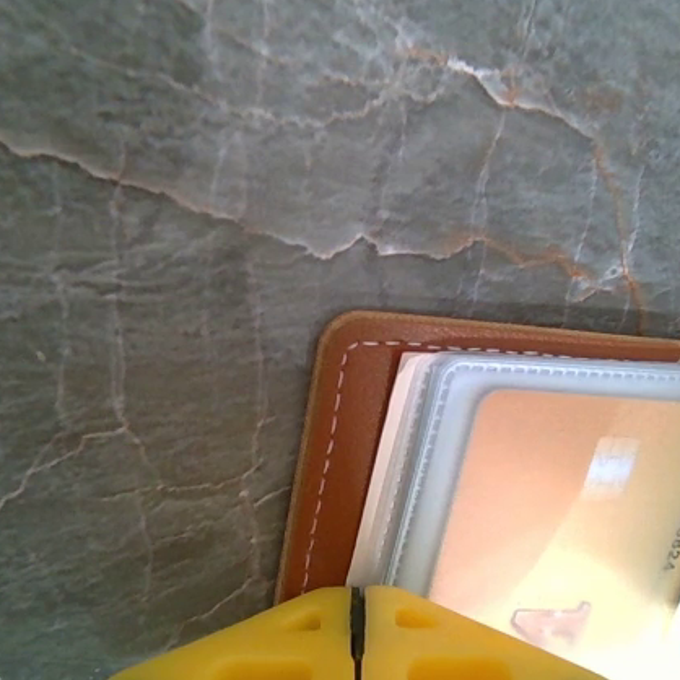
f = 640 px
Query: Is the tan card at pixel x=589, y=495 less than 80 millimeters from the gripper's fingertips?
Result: Yep.
